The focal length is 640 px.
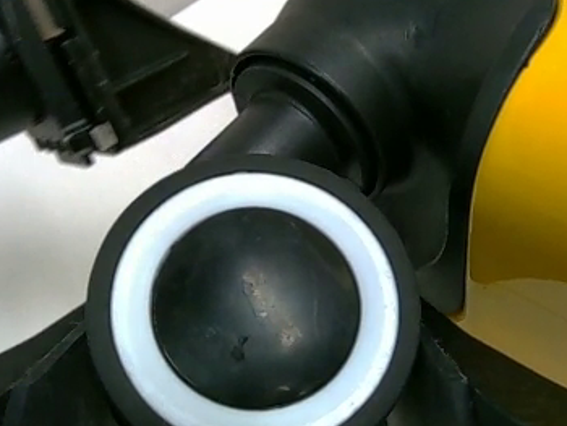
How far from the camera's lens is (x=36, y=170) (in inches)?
20.76

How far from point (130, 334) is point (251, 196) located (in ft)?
0.10

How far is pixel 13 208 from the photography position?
0.50m

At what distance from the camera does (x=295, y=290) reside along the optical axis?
10.4cm

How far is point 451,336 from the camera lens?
0.351 ft

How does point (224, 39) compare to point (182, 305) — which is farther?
point (224, 39)

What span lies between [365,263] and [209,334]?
0.03 m

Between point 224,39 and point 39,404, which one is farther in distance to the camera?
point 224,39

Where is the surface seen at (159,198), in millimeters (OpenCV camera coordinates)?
(-21, -3, 110)

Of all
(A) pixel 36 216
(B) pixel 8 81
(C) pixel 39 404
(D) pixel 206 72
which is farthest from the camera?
(A) pixel 36 216

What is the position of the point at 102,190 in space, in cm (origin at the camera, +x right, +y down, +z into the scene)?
(-13.8, -1.7, 48.9)

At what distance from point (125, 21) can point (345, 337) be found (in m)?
0.20

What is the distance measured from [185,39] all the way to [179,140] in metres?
0.23

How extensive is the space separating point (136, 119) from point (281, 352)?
18.3cm

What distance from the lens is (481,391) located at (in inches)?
3.30

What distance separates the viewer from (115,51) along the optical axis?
0.838 ft

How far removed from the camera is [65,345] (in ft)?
0.34

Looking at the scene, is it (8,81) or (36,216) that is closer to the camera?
(8,81)

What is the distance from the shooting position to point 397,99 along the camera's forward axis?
0.439 feet

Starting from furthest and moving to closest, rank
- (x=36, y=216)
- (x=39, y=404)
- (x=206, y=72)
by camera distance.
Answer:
1. (x=36, y=216)
2. (x=206, y=72)
3. (x=39, y=404)

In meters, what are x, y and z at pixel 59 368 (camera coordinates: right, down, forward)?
(-0.035, 0.024, 0.100)

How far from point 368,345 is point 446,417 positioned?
1.6 cm

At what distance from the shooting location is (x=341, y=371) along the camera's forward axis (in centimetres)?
10.0
